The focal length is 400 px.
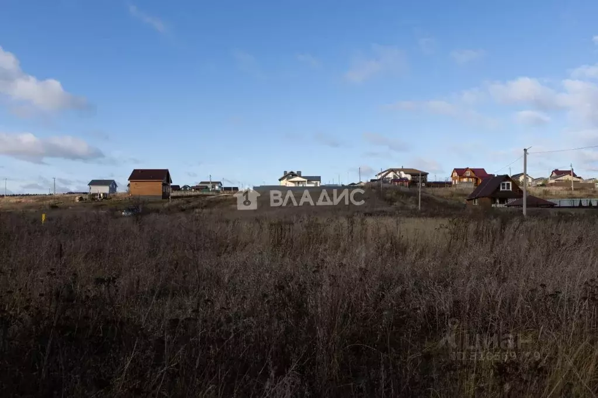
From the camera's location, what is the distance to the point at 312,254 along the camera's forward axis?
22.9ft

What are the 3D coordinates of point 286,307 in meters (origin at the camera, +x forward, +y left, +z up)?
(3.98, 0.13, -1.08)

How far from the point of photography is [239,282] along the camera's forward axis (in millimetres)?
4746

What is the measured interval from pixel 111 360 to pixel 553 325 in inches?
146

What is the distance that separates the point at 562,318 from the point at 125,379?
148 inches

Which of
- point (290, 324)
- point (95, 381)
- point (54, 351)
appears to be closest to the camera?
point (95, 381)

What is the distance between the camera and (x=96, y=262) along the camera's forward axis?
6055mm

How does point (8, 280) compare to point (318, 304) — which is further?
point (8, 280)

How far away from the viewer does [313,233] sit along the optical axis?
28.2ft

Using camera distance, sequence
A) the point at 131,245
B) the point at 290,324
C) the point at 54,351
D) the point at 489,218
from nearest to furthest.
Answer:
1. the point at 54,351
2. the point at 290,324
3. the point at 131,245
4. the point at 489,218

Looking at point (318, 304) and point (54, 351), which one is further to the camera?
point (318, 304)

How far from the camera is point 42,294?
3.75 metres

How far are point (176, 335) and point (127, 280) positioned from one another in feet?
6.89

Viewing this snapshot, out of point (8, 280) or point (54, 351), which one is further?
point (8, 280)

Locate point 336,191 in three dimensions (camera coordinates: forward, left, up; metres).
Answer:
(55.00, -5.22, 1.08)

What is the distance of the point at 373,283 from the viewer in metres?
4.50

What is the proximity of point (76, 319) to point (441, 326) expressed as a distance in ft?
10.8

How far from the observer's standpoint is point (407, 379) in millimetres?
2604

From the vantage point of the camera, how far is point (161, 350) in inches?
115

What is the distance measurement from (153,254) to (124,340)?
380 cm

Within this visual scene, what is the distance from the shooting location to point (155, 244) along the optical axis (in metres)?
7.42

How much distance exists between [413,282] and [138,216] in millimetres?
7998

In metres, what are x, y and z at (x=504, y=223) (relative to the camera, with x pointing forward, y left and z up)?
(10.14, -5.20, -0.61)
